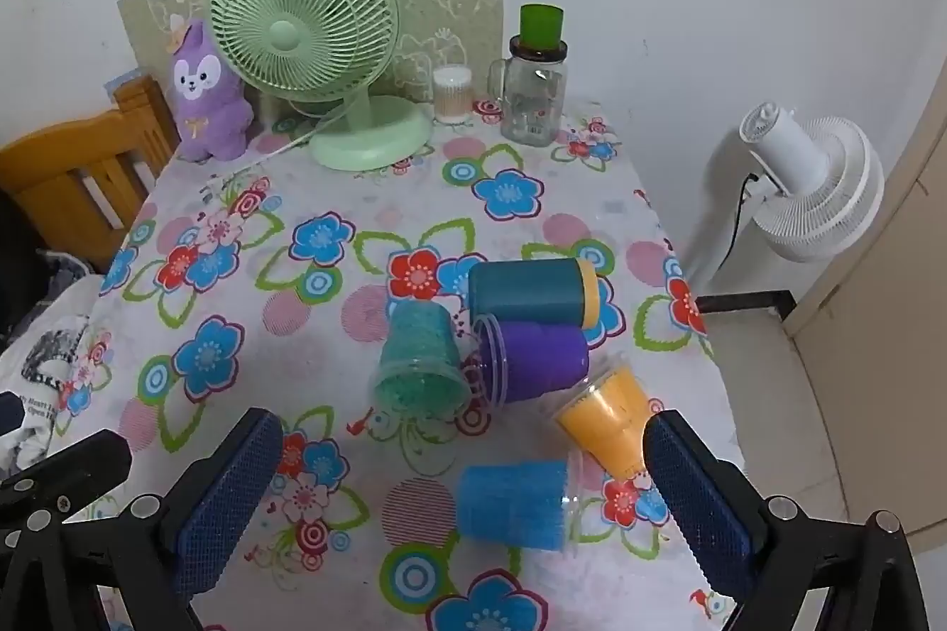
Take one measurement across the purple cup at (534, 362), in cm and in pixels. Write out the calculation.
Physical size ≈ 5.5 cm
Edge pixels: (528, 322), (540, 395)
Size in pixels = √((540 - 528)² + (395 - 322)²) = 74 px
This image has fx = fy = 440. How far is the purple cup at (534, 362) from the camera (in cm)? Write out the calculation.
Distance = focal length · physical size / size in pixels = 440 · 5.5 / 74 = 32.7 cm
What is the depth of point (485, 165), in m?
0.541
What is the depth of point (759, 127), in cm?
54.5
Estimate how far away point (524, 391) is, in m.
0.309
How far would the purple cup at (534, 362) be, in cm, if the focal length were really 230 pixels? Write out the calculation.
Distance = focal length · physical size / size in pixels = 230 · 5.5 / 74 = 17.1 cm
